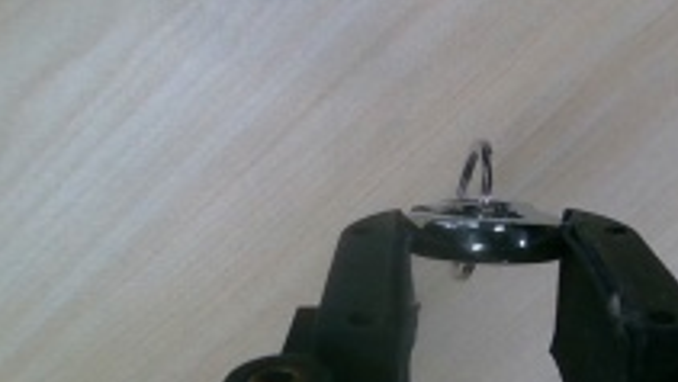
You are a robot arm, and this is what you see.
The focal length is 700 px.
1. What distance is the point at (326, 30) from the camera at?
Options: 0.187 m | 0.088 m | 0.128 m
0.187 m
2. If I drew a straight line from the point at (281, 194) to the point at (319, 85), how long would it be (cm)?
3.1 cm
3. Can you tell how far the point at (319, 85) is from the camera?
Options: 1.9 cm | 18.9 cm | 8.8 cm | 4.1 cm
18.9 cm
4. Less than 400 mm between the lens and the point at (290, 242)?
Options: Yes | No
Yes
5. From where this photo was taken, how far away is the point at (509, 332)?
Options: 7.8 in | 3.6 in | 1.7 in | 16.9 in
7.8 in
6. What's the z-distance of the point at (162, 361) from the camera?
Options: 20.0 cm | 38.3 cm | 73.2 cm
20.0 cm
